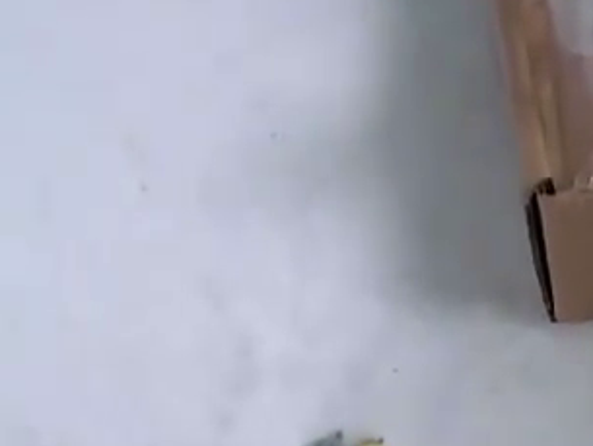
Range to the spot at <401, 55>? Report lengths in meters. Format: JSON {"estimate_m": 0.238}
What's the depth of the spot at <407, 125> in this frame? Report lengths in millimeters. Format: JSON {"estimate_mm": 225}
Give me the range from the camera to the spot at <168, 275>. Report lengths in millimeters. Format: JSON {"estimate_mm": 227}
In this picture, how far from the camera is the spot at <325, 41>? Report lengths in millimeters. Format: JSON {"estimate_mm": 251}
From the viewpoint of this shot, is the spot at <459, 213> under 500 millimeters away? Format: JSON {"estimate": true}
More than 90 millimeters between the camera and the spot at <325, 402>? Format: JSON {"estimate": true}
